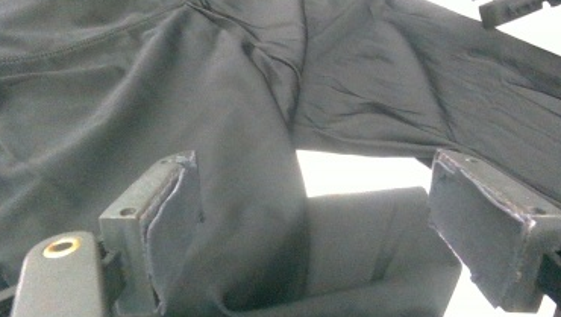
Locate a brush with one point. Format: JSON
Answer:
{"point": null}
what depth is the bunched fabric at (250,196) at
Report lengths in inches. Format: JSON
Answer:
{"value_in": 6.5}
